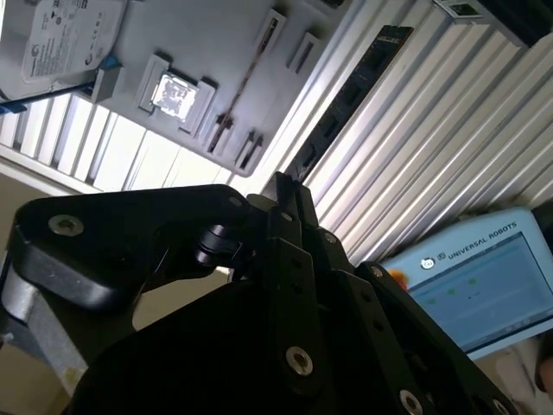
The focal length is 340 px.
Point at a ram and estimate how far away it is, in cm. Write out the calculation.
Pixel: (346, 104)
Edge pixels: (292, 175), (399, 27)
Span in the image = √((399 - 292)² + (175 - 27)²) = 183 px
Real span ≈ 7.8 cm
Distance from the camera = focal length · real span / span in the image = 340 · 7.8 / 183 = 14.5 cm
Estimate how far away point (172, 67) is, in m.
0.324
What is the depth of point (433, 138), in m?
0.365
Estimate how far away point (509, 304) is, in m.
0.440
